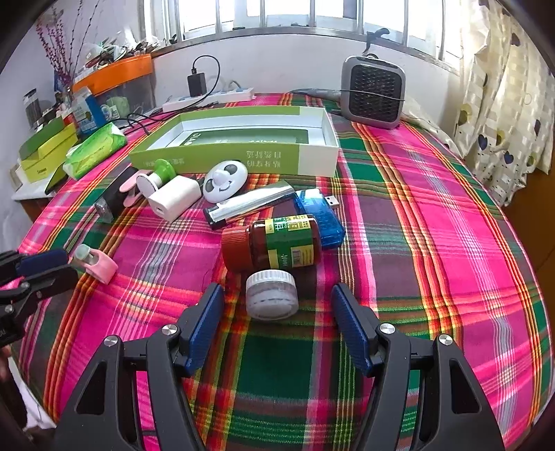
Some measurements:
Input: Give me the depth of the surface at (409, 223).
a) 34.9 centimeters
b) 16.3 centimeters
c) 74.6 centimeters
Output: b
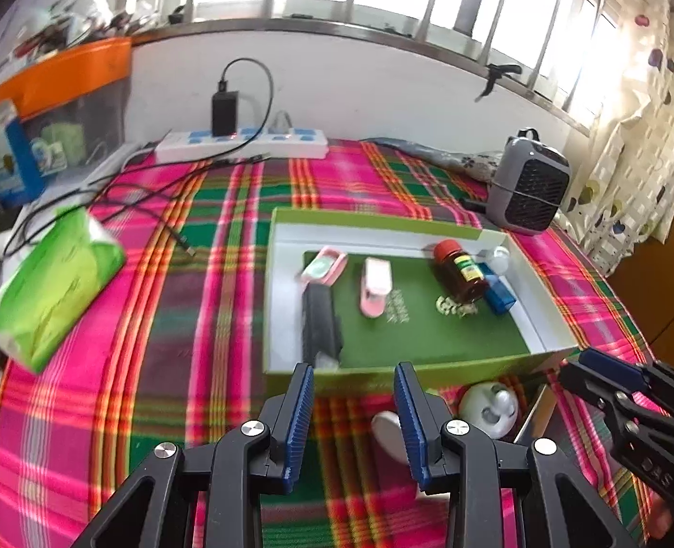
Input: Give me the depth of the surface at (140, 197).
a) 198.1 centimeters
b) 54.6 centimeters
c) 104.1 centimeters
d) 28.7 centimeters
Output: d
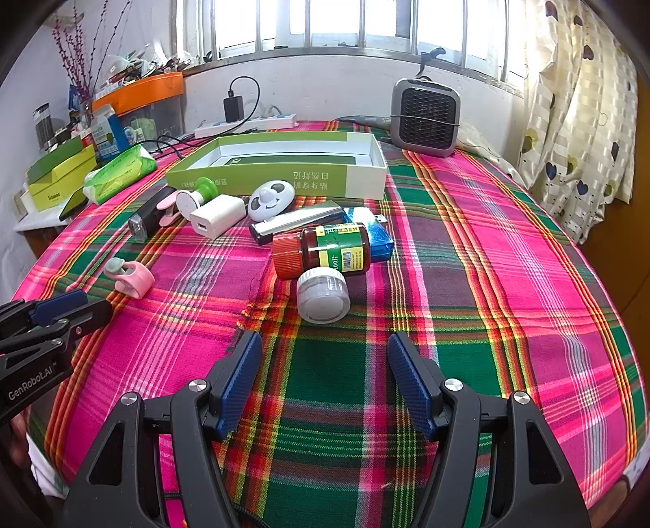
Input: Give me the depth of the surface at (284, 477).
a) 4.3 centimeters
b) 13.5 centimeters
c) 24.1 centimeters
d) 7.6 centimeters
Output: d
